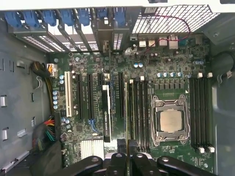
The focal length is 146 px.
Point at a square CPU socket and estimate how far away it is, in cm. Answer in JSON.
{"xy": [170, 121], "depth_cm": 28.8}
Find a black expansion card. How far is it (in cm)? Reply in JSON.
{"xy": [107, 114], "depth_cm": 22.1}
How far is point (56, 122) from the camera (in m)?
0.267
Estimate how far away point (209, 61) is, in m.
0.296
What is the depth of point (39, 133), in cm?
22.0
